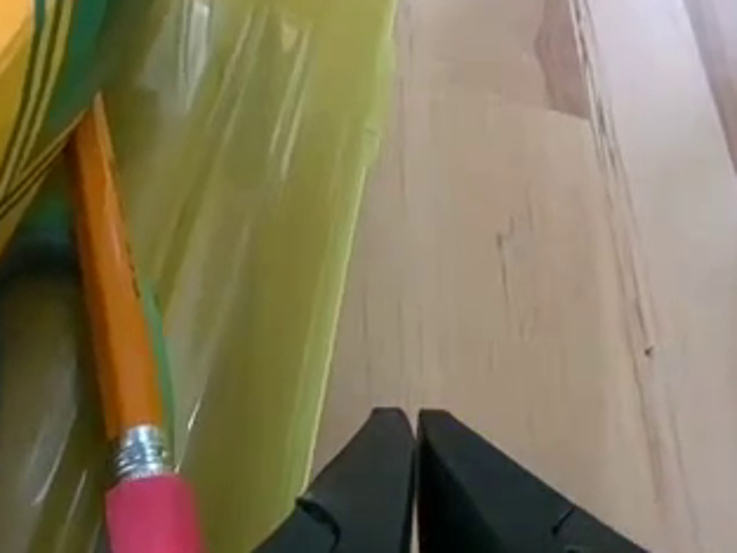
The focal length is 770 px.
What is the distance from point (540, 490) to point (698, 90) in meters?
0.18

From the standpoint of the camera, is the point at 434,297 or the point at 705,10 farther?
the point at 705,10

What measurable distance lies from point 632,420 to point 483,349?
0.03 metres

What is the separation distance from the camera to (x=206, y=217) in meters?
0.14

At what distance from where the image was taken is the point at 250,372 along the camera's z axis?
5.20 inches

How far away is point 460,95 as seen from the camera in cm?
18.8

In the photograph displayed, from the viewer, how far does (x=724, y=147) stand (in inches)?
8.38

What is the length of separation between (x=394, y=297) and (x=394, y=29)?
0.08m

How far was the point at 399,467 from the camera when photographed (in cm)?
8.2

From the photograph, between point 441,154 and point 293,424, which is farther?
point 441,154

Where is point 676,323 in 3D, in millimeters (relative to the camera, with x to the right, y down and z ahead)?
(69, 11, 170)

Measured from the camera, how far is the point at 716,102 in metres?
0.22

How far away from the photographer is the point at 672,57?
8.97 inches

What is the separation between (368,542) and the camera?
2.54 inches

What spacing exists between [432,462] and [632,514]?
72 millimetres

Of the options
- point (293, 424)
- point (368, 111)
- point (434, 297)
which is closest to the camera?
point (293, 424)

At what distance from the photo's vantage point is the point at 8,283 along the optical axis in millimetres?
126

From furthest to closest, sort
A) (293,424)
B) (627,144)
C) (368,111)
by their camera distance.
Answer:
(627,144) → (368,111) → (293,424)

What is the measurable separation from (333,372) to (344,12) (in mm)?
96

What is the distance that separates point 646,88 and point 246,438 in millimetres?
154

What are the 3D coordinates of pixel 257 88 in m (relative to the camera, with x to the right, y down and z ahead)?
(-0.024, -0.040, 0.166)

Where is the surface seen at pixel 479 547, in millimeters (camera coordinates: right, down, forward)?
(10, 26, 71)
